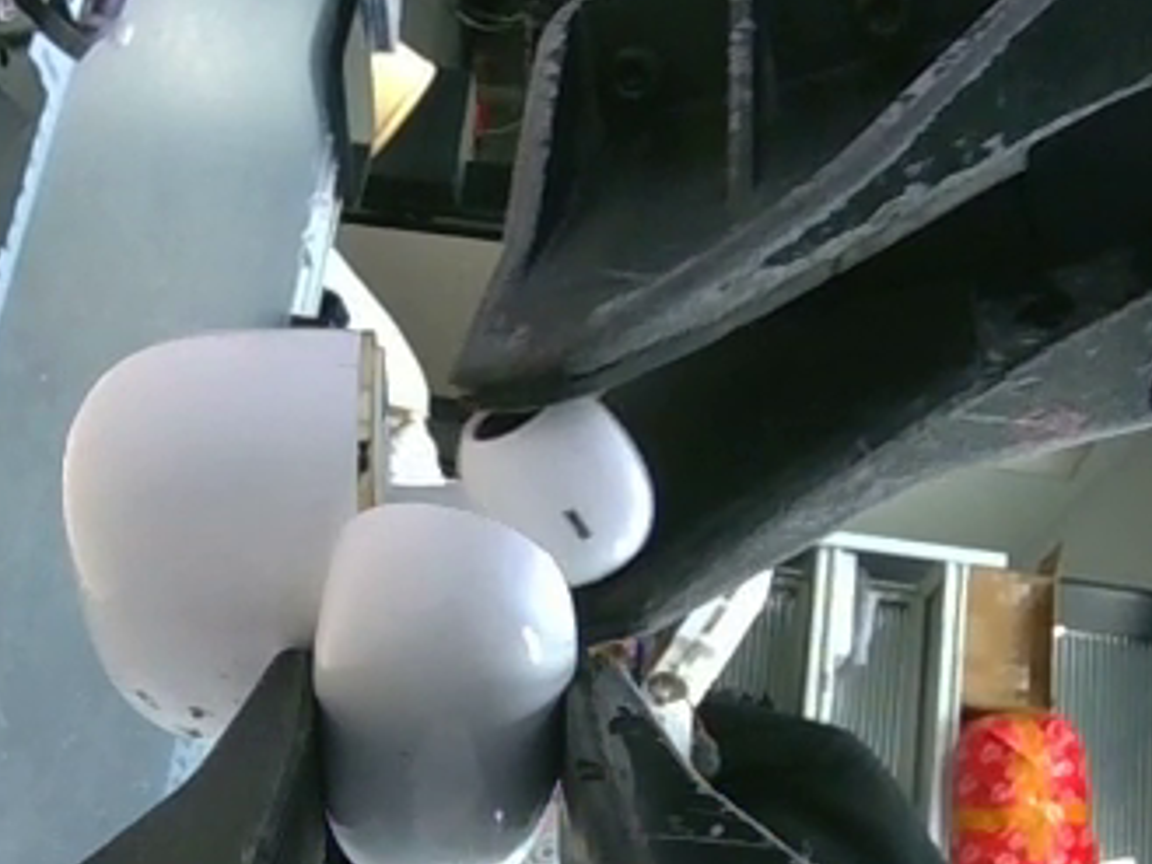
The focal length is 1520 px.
Query: What does the white earbud at (554, 477) measure across? No need to be exact.
Result: 18mm.
Query: how far away is the white earbud at (554, 477) from the camera in this shot
No need to be exact.
Result: 132mm.
